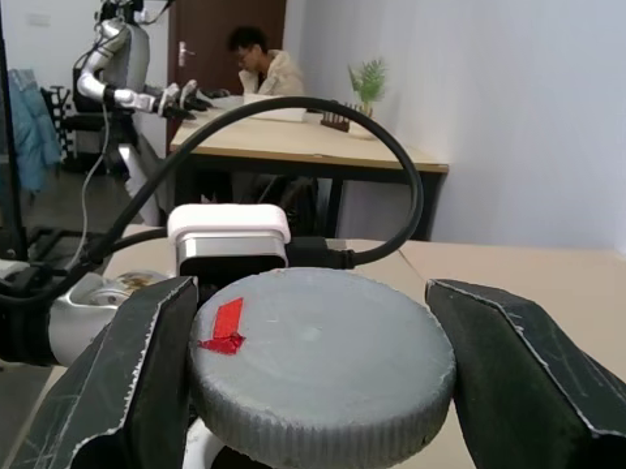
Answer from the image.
how far away is the spot at pixel (133, 358) from the camera in this shot
Use m. A rough figure will do.

roughly 0.07 metres

What's the camera's distance to the spot at pixel (164, 351) (m)? A rough figure will do.

roughly 0.07 metres

Say which is more distant from the camera: the spot at pixel (440, 306) or the spot at pixel (244, 442).

the spot at pixel (440, 306)

Where along the depth axis is the spot at pixel (228, 289), counting from the camera (m)? A rough figure will do.

roughly 0.10 metres

Distance from camera: which is greater, the spot at pixel (481, 317) or the spot at pixel (94, 252)?

the spot at pixel (94, 252)

